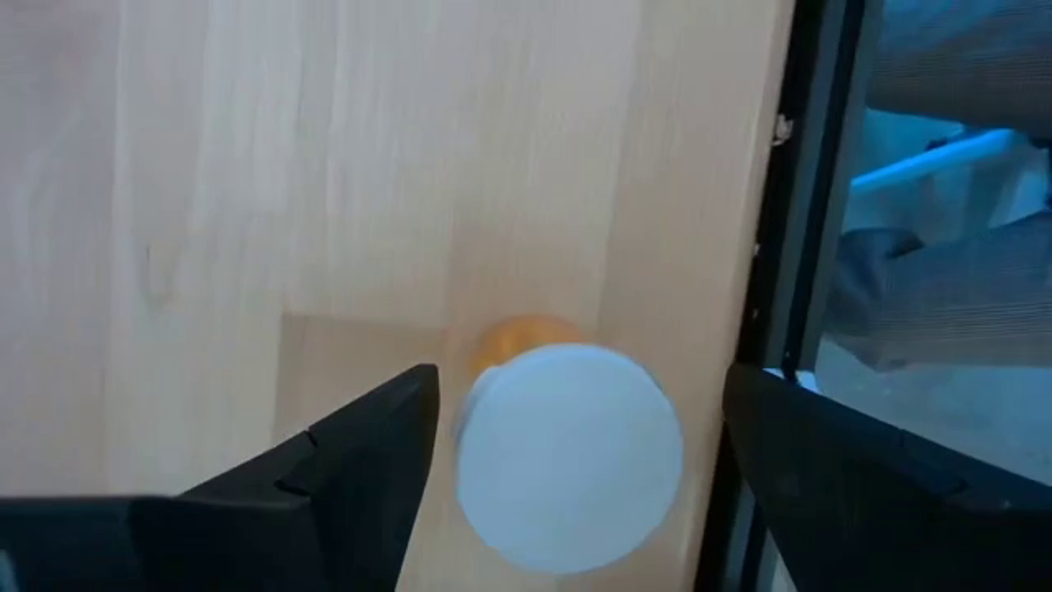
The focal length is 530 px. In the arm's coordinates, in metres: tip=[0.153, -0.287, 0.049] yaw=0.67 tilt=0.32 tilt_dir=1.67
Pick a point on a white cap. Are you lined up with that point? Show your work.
White cap: pixel (567, 428)
Going straight down, the gripper lands at: (579, 394)
Gap right in the picture ≈ -0.005 m
Gap up in the picture ≈ -0.003 m
Picture right, in the arm's axes = (cos(yaw), sin(yaw)) = (cos(0.67), sin(0.67)) = (0.784, 0.621)
Picture up, in the arm's axes = (-sin(yaw), cos(yaw)) = (-0.621, 0.784)
Move = gap right × picture right + gap up × picture up = -0.005 × (0.784, 0.621) + (-0.003) × (-0.621, 0.784) = (-0.002, -0.005) m
Goal = tip + move = (0.153, -0.287) + (-0.002, -0.005) = (0.151, -0.292) m
Length of the move = √((-0.002)² + (-0.005)²) = 0.005 m
Lined up (within 0.02 m)? 0.005 < 0.02, so yes
